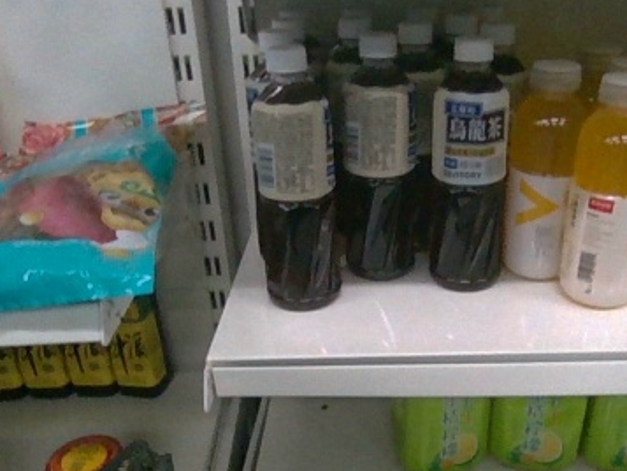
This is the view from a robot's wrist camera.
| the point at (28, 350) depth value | 90 cm. |
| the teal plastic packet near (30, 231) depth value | 54 cm. |
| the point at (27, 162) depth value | 77 cm. |
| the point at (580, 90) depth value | 56 cm. |
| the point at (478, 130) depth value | 55 cm. |
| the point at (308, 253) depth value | 58 cm. |
